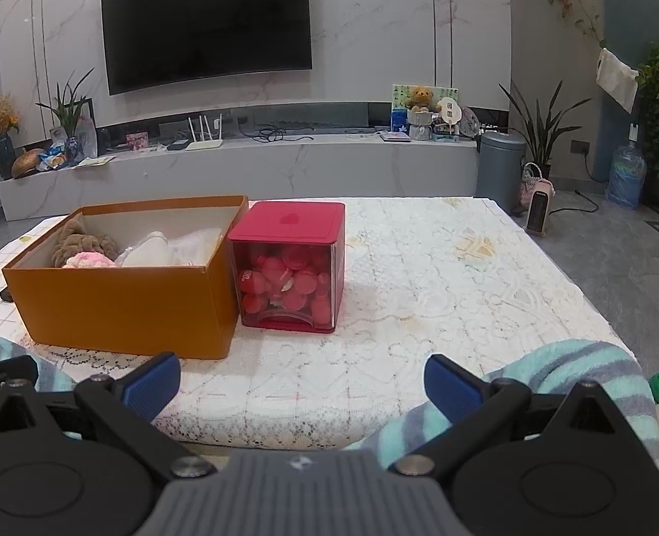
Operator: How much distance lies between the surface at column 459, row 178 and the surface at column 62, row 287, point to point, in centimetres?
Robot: 191.6
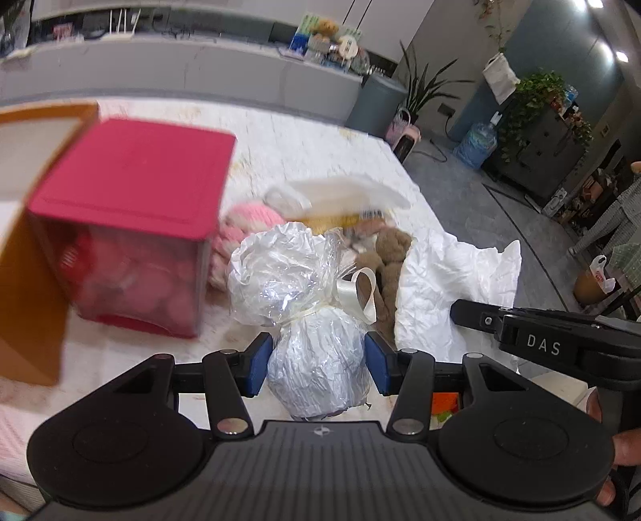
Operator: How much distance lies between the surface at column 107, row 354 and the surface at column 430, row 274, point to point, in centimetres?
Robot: 25.2
